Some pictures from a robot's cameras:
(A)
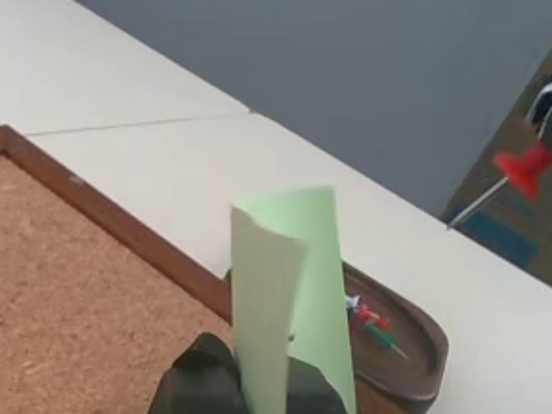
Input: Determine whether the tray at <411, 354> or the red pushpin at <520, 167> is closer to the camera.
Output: The red pushpin
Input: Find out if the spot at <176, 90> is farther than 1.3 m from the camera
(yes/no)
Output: No
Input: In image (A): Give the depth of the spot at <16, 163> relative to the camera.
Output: About 0.277 m
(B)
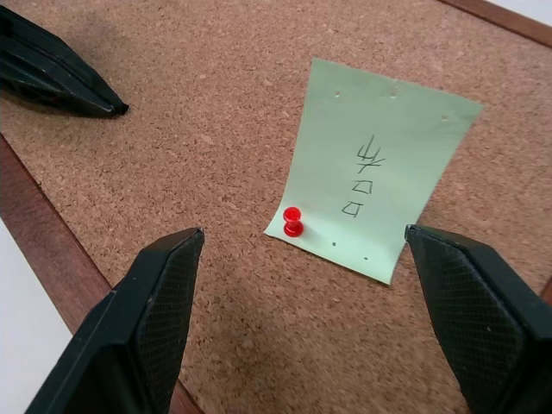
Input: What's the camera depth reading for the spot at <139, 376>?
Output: About 0.060 m
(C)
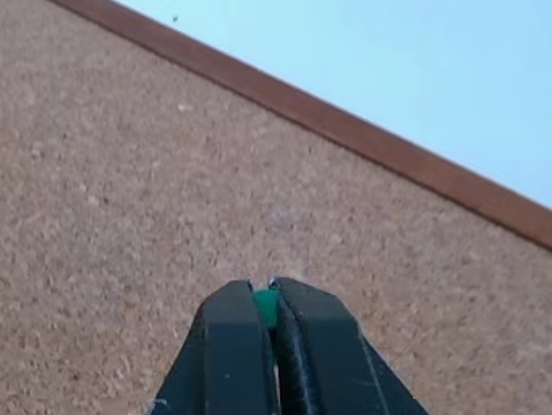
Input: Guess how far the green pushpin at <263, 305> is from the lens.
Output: About 0.089 m
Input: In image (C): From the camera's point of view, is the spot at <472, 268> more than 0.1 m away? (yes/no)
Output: Yes
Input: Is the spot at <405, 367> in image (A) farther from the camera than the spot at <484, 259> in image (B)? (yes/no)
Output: Yes
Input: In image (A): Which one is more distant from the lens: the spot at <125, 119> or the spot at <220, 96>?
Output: The spot at <220, 96>
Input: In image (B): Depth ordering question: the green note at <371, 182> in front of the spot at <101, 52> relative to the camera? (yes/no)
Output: Yes
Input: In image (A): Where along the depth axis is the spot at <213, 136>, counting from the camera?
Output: About 0.470 m
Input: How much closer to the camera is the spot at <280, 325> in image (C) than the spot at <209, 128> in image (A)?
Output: 0.398 m
